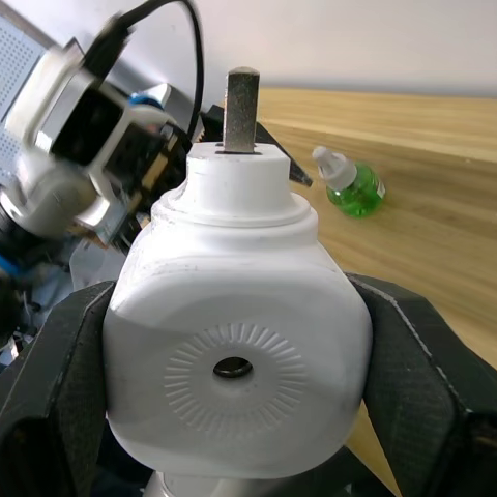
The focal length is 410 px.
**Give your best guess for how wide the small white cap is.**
1.1 inches

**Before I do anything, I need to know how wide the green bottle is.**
Approximately 1.6 inches.

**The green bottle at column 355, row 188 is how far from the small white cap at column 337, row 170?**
About 1.1 inches.

